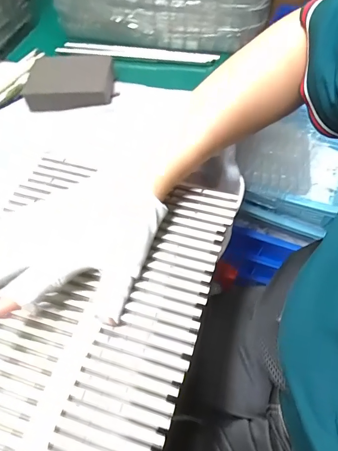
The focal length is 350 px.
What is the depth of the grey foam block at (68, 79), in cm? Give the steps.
Edge pixels: (22, 89), (114, 84)
True span: about 11.1 cm
Span in pixels = sqrt((114 - 22)^2 + (89 - 84)^2) = 92 px
Depth = focal length * true span / span in pixels = 350 * 11.1 / 92 = 42.2 cm
